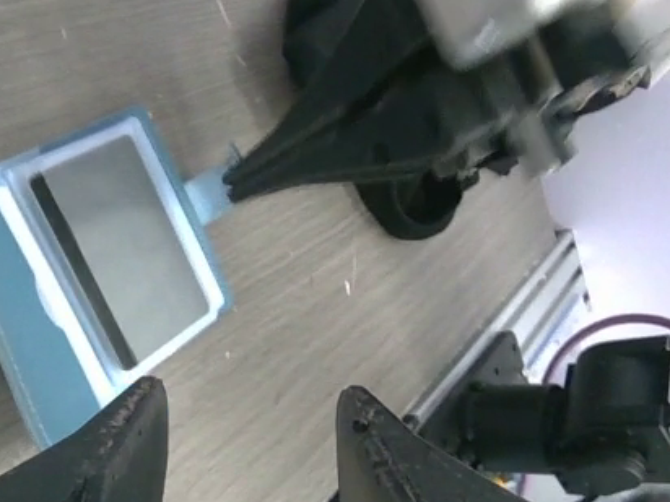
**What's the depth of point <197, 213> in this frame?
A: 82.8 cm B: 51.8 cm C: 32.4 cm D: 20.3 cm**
C

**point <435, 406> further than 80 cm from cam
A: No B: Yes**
A

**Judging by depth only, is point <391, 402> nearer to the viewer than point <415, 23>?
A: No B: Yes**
A

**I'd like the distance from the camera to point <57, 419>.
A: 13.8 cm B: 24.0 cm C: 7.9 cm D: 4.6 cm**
B

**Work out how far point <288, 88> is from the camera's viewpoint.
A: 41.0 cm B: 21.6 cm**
A

